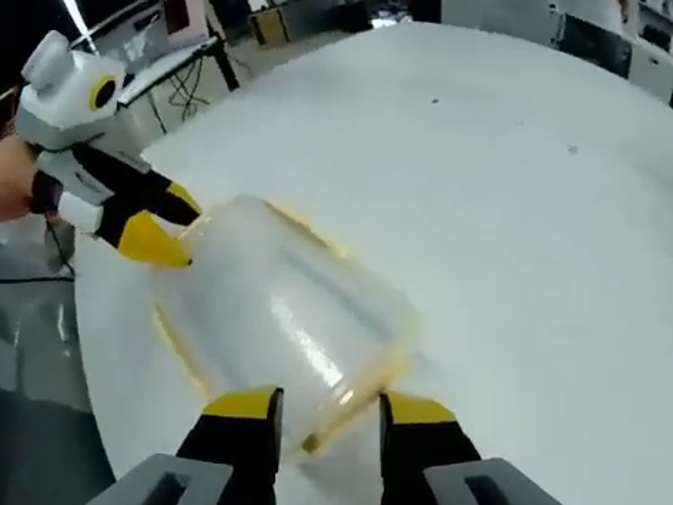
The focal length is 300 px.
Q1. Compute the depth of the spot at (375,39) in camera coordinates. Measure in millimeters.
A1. Approx. 706 millimeters

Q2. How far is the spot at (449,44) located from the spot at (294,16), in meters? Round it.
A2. Approx. 4.57 meters

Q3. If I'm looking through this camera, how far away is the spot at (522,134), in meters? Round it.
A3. Approx. 0.31 meters

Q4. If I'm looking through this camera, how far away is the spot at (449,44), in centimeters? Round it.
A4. Approx. 59 centimeters

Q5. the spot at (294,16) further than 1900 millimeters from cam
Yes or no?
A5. Yes

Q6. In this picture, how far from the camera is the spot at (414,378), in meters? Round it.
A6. Approx. 0.18 meters

